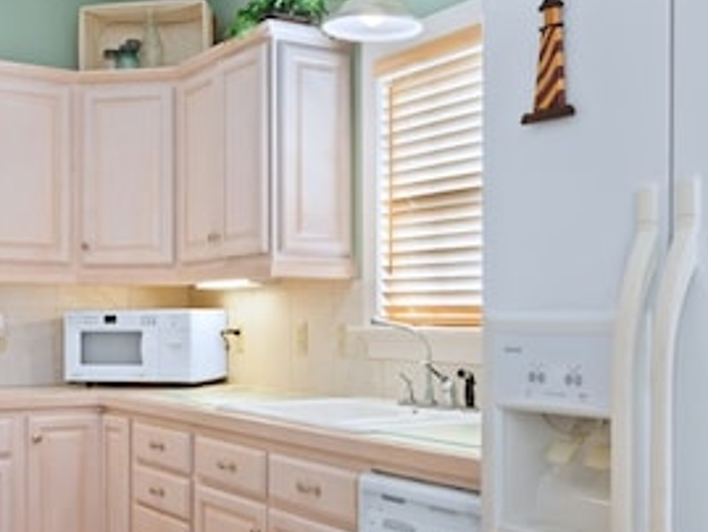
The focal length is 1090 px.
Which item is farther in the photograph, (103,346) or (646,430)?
(103,346)

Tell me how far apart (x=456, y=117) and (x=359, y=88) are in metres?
0.55

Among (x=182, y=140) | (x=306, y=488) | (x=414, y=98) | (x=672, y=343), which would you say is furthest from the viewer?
(x=182, y=140)

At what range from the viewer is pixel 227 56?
3.96 m

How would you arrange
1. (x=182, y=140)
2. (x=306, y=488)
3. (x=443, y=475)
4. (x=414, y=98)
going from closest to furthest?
(x=443, y=475)
(x=306, y=488)
(x=414, y=98)
(x=182, y=140)

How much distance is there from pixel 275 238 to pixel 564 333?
6.87 ft

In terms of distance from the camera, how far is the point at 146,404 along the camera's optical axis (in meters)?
3.69

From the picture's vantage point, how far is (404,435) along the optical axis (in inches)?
96.7

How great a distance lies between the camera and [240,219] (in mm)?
3844

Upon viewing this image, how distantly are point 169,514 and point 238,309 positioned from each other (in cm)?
120

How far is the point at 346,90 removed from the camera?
382cm

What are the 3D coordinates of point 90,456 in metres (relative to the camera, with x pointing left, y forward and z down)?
(0.96, 4.03, 0.70)

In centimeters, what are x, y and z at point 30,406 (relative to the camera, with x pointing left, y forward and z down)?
(115, 395, 51)

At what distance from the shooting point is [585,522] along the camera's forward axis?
68.1 inches

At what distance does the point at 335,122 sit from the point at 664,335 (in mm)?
2490

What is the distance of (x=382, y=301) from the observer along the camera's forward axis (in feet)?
12.1

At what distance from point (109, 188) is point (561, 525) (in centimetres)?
302

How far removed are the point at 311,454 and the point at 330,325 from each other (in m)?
1.28

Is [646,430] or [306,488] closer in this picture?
[646,430]

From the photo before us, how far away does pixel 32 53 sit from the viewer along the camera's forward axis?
478 centimetres

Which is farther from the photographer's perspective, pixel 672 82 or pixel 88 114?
pixel 88 114

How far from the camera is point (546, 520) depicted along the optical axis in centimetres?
179

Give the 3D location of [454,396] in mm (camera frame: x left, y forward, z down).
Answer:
(-293, 3169, 382)
